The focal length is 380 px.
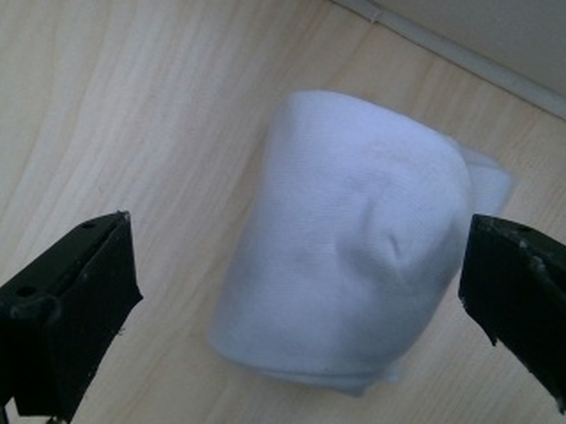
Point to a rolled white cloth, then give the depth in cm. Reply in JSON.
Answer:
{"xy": [347, 239], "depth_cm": 10.7}

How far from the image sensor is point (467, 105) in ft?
0.485

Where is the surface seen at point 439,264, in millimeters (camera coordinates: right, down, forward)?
(40, 14, 101)

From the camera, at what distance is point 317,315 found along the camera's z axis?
114mm

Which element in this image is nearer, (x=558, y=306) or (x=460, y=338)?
(x=558, y=306)

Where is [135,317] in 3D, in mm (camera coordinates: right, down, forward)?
(-63, 45, 160)

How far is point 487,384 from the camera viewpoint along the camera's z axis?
0.150 metres

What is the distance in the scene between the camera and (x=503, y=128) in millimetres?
147

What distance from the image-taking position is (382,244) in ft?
0.335

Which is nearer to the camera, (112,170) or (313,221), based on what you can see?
(313,221)

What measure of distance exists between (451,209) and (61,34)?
0.558 ft

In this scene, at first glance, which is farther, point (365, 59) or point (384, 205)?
point (365, 59)

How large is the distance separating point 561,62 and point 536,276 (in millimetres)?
79

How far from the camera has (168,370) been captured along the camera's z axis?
15.9 cm

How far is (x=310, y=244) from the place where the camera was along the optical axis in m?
0.112

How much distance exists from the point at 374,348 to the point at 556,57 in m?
0.101

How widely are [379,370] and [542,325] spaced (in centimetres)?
5.3

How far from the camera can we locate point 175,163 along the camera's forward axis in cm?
15.7
